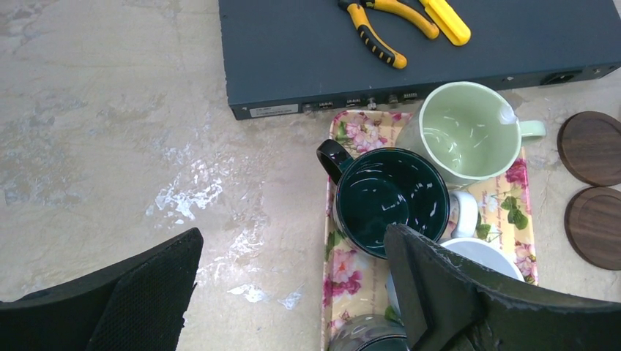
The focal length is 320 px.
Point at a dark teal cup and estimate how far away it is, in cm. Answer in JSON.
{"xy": [391, 188], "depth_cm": 31.4}
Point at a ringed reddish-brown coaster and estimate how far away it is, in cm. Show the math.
Position in the image: (594, 208)
Opposite edges: (592, 187), (592, 264)
Size in the image = 264 - 187 = 77 px
Actual size: about 8.3 cm
Depth = focal length * actual size / size in the image = 320 * 8.3 / 77 = 34.5 cm
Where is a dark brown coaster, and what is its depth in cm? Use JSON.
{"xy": [589, 133], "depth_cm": 35.9}
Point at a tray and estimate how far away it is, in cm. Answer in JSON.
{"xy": [365, 131], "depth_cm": 34.6}
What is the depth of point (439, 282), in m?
0.090
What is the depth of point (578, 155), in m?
0.351
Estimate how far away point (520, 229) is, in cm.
32.9
